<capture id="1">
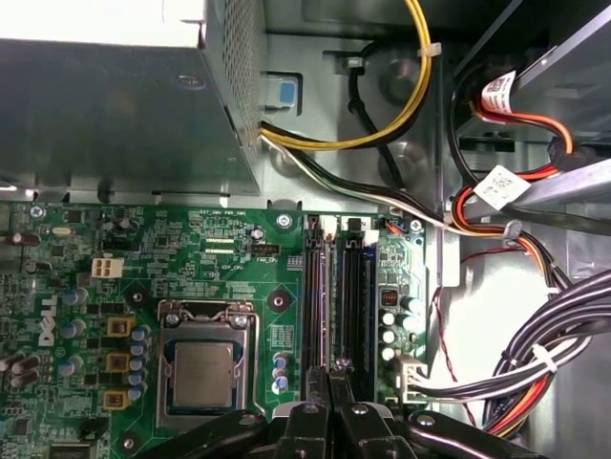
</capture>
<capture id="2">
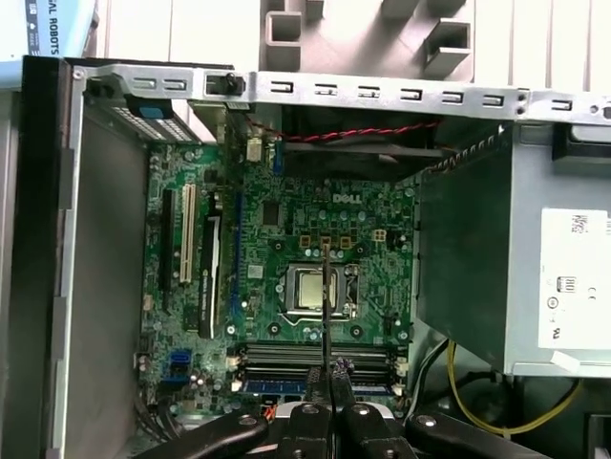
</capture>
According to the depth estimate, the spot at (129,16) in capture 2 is 36 cm from the camera.
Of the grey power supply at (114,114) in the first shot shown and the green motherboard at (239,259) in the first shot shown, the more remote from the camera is the green motherboard.
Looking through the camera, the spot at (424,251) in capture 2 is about 34 cm away.
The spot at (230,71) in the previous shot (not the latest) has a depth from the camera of 10 cm.
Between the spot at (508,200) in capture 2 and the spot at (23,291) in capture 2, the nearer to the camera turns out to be the spot at (23,291) in capture 2.
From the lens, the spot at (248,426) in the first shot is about 9 cm away.
